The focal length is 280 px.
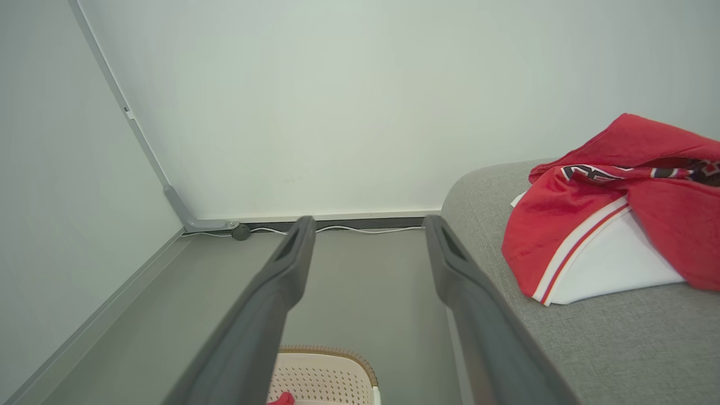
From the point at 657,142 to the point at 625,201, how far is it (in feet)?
0.211

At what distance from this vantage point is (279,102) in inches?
29.60

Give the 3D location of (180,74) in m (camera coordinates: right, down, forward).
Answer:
(-0.491, -0.348, 0.736)

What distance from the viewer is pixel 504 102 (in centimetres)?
67.9

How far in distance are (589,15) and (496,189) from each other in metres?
0.480

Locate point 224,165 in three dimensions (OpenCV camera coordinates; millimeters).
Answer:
(-436, -117, 877)

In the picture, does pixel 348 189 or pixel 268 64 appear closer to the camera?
pixel 268 64

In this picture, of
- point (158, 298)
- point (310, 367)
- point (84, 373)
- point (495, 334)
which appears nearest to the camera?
point (495, 334)

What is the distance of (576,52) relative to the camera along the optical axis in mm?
600

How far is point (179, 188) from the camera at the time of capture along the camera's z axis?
0.940 m

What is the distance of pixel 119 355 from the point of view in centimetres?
65.0

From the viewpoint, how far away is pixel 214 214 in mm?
995

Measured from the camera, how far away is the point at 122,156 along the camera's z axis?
2.513 feet

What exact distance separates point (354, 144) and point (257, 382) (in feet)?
2.475

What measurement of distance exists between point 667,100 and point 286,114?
37.71 inches

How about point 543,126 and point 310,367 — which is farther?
point 543,126

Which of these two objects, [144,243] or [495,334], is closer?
[495,334]

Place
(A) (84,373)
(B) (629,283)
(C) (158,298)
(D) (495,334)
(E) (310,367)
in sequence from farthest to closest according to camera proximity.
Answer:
(C) (158,298), (A) (84,373), (E) (310,367), (B) (629,283), (D) (495,334)

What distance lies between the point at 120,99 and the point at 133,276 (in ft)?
1.682

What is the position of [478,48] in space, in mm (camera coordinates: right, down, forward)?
(271, -351, 624)

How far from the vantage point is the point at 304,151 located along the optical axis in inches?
32.37

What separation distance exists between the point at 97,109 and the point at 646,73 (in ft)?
4.462

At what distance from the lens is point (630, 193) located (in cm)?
25.3
